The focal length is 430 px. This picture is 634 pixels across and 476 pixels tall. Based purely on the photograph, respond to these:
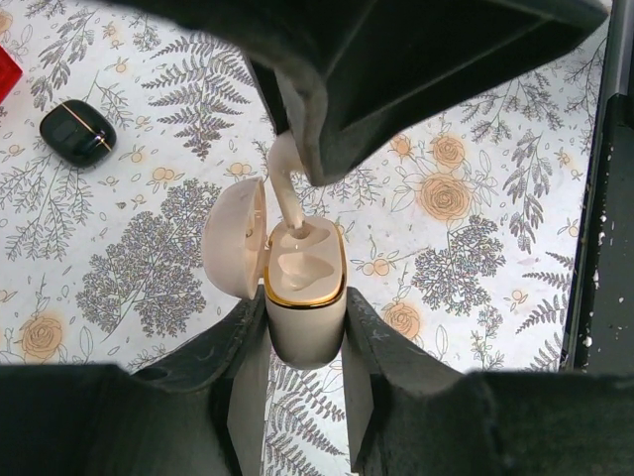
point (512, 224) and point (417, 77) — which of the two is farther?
point (512, 224)

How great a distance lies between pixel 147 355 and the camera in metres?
0.287

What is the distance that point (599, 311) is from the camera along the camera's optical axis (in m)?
0.312

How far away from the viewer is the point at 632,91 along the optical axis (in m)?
0.368

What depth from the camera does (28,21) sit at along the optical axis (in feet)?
1.213

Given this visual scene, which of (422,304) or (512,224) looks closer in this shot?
(422,304)

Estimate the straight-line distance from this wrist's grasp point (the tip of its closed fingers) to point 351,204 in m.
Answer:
0.189

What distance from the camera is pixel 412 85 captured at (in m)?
0.088

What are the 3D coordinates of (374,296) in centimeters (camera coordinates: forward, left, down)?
(30.8, -4.2, 4.2)

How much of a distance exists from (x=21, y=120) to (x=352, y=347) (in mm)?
360

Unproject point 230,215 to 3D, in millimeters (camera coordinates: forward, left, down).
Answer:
(115, 23, -6)

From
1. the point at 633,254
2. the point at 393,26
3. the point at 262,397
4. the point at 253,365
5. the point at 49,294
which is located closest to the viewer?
the point at 393,26

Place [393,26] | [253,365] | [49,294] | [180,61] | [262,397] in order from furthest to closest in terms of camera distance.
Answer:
1. [180,61]
2. [49,294]
3. [262,397]
4. [253,365]
5. [393,26]

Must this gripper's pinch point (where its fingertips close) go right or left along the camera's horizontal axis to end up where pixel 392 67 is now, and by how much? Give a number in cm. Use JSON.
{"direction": "right", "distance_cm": 1.9}

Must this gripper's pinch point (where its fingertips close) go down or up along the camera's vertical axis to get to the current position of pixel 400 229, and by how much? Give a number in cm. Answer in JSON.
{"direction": "up", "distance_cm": 2.7}

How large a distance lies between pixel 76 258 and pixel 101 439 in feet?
1.020

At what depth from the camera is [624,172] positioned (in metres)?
0.349

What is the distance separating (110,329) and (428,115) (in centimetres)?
26.7

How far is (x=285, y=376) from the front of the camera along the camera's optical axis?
0.287 m

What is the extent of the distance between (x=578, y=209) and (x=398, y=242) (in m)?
0.149

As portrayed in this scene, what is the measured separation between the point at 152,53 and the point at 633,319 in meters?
0.438

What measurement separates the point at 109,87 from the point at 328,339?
0.334 m

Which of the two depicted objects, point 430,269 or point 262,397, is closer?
point 262,397

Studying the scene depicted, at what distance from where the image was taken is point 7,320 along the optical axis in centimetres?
28.9

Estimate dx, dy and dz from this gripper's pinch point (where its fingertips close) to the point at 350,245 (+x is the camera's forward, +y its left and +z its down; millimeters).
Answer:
(171, -29, -15)

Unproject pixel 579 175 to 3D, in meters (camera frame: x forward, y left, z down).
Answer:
(0.349, -0.214, -0.051)

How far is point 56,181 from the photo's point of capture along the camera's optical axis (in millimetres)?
323
